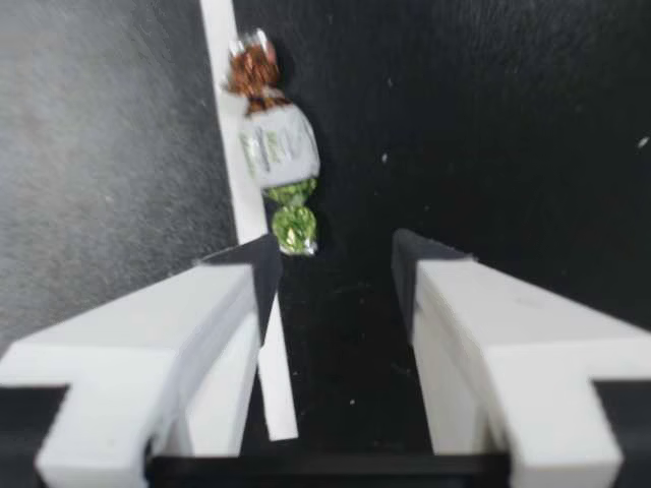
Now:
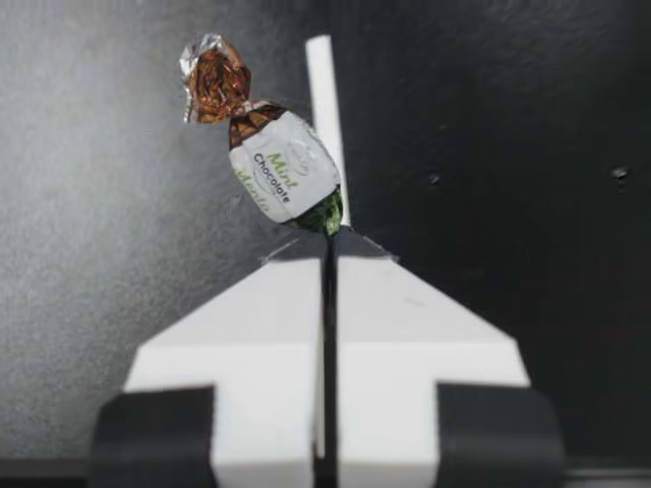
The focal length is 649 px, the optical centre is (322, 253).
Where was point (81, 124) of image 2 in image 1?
out of view
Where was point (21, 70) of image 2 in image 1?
out of view
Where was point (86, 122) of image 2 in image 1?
out of view
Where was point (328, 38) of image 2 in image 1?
out of view
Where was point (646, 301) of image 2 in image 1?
out of view
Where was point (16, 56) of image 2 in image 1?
out of view
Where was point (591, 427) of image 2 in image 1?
out of view
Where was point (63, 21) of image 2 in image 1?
out of view
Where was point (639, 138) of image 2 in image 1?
out of view
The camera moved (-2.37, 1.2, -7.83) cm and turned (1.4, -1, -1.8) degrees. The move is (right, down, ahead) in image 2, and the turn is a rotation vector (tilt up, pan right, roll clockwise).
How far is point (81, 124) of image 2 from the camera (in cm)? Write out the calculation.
In image 1: out of view, so can't triangulate
Depth ~ 24.9 cm
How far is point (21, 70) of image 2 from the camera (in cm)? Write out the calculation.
In image 1: out of view, so can't triangulate
Depth ~ 24.8 cm
